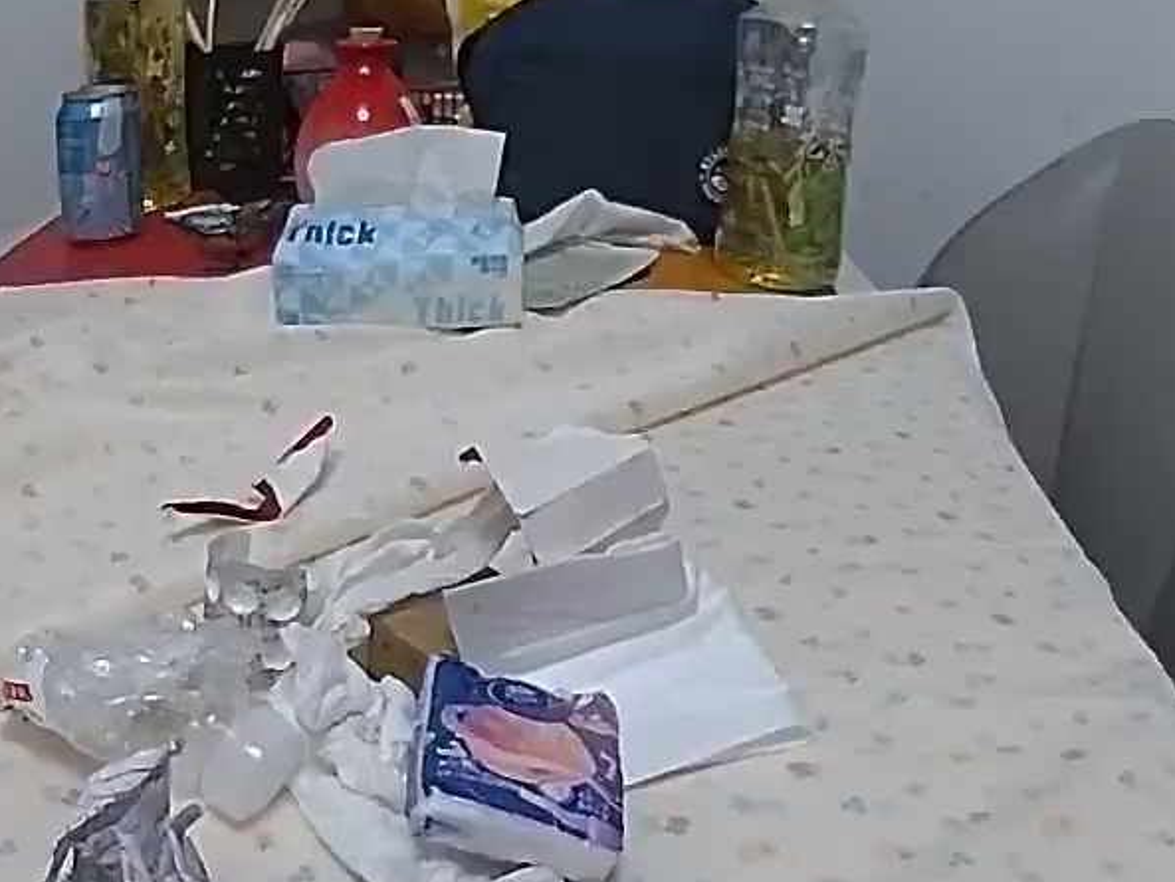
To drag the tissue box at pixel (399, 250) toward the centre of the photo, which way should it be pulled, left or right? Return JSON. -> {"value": "right"}
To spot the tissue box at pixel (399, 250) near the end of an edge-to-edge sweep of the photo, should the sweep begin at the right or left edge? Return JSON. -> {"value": "right"}
